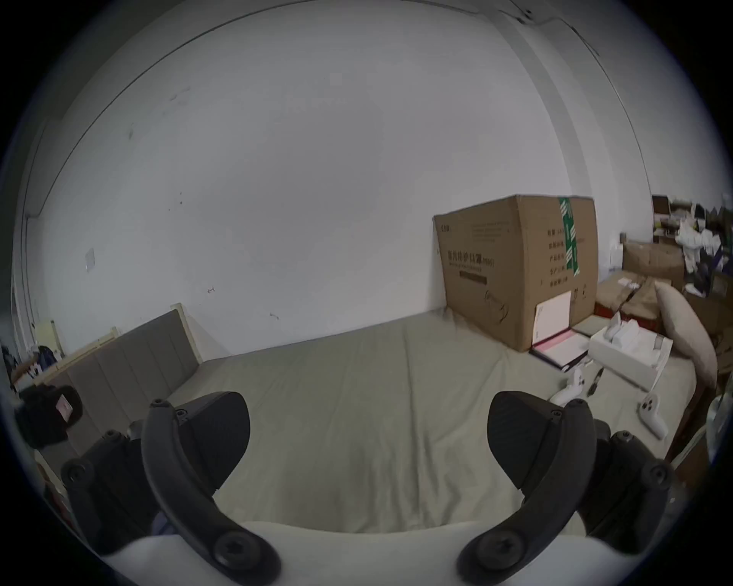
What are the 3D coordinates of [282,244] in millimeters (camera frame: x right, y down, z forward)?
(-410, -241, 995)

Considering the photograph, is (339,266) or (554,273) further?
(339,266)

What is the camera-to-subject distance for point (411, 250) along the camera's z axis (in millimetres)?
1079

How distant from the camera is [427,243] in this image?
1083mm

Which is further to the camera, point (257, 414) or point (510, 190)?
point (510, 190)

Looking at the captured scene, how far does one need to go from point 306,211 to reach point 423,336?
0.788m

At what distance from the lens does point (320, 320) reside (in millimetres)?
1094

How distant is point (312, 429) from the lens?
48.3 centimetres

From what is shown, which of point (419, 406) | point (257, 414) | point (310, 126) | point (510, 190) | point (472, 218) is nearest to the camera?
point (419, 406)

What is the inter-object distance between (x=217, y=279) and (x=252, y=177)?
56.0 centimetres

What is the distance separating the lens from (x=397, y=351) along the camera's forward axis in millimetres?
804

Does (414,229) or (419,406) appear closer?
(419,406)

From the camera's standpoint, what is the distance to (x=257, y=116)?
816mm

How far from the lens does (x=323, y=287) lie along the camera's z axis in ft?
3.485

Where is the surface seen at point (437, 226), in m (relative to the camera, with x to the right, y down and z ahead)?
(0.368, -0.348, 1.047)

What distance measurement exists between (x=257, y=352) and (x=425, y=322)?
89.0 centimetres

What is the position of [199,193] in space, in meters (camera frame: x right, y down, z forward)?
(-0.911, -0.546, 0.867)

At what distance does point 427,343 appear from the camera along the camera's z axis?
0.809m

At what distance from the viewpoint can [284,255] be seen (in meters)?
1.006

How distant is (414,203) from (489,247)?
0.498 meters

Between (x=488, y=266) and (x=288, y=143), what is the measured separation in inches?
42.72

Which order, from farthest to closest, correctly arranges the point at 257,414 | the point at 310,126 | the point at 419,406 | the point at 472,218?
the point at 310,126 > the point at 472,218 > the point at 257,414 > the point at 419,406

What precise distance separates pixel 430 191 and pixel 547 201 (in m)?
0.628
